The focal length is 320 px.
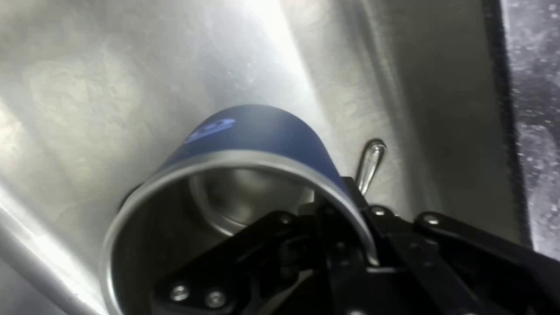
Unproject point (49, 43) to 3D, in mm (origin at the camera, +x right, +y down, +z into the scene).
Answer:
(-183, -92, 255)

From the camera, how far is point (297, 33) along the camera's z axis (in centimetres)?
27.5

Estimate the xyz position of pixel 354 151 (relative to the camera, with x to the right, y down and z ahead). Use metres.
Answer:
(0.076, -0.008, 0.327)

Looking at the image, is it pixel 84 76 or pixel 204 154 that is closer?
pixel 204 154

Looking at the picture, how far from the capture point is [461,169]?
26.3cm

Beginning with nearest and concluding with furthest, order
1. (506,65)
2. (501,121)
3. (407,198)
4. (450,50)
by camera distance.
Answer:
(506,65), (501,121), (450,50), (407,198)

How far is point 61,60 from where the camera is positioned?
0.26m

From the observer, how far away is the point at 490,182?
0.737ft

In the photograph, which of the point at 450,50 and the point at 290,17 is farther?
the point at 290,17

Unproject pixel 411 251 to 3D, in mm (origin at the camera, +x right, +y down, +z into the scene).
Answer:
(39, 28, 95)

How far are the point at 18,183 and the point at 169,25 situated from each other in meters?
0.20

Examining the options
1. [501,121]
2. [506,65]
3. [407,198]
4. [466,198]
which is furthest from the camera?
[407,198]

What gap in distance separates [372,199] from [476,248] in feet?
0.83

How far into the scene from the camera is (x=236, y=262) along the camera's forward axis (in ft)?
0.31

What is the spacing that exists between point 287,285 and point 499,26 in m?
0.15

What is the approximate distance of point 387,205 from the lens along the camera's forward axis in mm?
360

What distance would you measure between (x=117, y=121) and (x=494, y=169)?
299 mm

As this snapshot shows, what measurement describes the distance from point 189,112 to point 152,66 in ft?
0.16

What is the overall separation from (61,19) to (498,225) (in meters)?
0.37

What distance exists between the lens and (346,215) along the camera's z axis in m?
0.11

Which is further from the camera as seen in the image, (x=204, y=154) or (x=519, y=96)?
(x=519, y=96)

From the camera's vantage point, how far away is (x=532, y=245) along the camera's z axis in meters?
0.22

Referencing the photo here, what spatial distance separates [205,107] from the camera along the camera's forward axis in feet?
0.96
